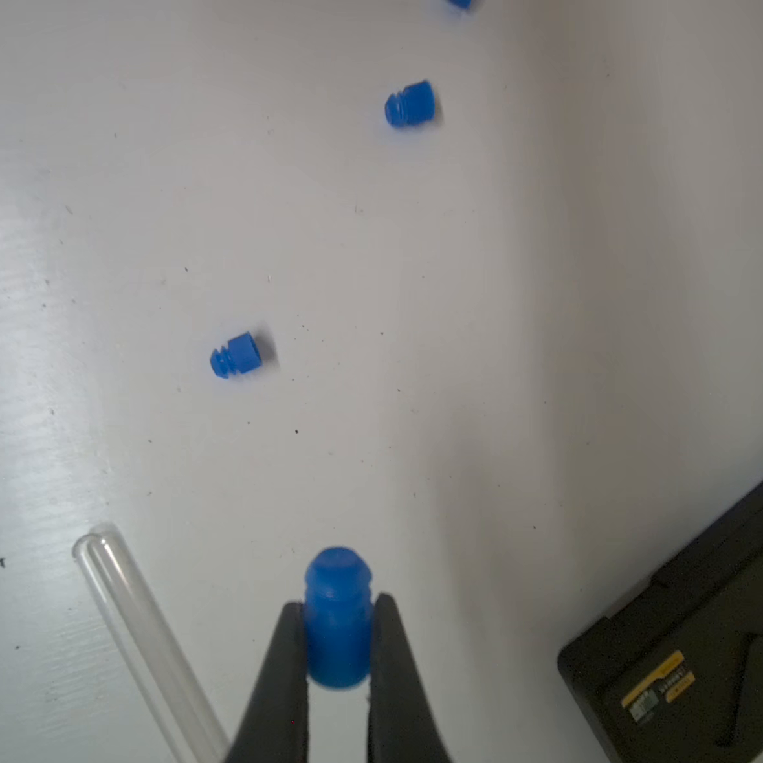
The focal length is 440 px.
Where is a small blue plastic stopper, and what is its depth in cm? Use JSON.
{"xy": [408, 106], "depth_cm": 21.0}
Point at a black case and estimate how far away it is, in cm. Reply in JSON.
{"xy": [693, 675], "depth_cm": 22.2}
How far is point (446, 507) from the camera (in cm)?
22.8
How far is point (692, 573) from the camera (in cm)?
22.9
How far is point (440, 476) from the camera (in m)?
0.23
